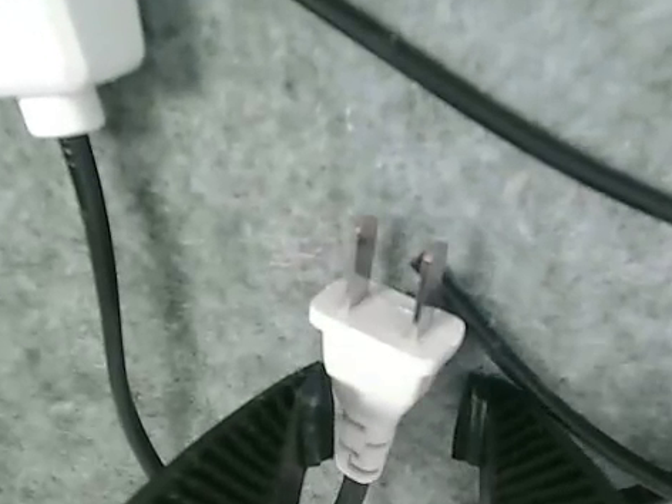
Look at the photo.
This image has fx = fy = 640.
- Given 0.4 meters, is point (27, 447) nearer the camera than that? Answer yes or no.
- yes
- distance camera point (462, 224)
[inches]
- I'd estimate 4 inches.
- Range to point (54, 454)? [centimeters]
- That's 16 centimeters.
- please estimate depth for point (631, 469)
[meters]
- The depth is 0.11 meters.
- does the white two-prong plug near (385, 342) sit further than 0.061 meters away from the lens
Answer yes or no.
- yes
